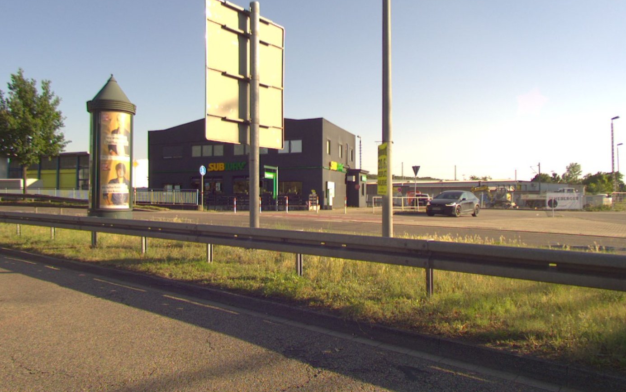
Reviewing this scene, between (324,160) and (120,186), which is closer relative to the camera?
(120,186)

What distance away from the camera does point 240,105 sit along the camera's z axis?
397 inches

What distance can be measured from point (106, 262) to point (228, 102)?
4.08 meters

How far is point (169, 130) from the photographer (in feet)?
138

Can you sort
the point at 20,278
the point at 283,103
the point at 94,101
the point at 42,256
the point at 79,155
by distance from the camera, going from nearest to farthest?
the point at 20,278 < the point at 42,256 < the point at 283,103 < the point at 94,101 < the point at 79,155

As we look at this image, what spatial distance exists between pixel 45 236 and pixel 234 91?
6.94 metres

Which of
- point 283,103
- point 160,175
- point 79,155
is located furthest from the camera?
point 79,155

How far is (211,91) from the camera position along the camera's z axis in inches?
373

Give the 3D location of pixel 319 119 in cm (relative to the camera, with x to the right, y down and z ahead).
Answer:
(50, -607, 3696)

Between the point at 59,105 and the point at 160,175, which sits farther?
the point at 160,175

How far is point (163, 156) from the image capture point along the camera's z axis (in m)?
42.5

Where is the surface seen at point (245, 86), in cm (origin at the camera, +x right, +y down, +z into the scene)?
(-156, -246, 1033)

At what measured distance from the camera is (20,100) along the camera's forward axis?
111 feet

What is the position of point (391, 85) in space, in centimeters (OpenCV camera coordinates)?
(142, -196, 825)

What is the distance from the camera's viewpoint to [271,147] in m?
11.0

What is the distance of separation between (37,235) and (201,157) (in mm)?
29608

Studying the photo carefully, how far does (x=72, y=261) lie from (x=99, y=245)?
5.85 feet

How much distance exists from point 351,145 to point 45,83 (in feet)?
89.5

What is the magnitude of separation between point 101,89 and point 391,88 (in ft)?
40.2

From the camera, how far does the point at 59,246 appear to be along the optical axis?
10.7 m

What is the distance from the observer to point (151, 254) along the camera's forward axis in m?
8.65

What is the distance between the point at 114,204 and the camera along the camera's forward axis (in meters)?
15.9
